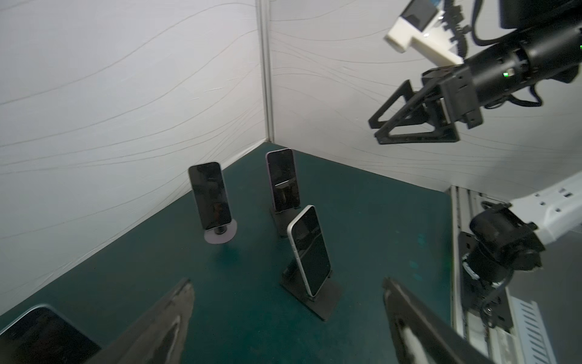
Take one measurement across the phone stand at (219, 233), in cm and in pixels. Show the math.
True size ≈ 8.0 cm
Edge pixels: (206, 240), (236, 227)
Apparent size = √((236 - 206)² + (240 - 227)²) = 33 px
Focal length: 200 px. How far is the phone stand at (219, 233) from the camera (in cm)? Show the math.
Distance from the camera = focal length · true size / apparent size = 200 · 8.0 / 33 = 48.5 cm
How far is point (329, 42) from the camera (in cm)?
66.8
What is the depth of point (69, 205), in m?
0.443
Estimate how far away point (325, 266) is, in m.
0.392
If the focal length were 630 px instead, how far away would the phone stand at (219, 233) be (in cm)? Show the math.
Distance from the camera = focal length · true size / apparent size = 630 · 8.0 / 33 = 152.7 cm
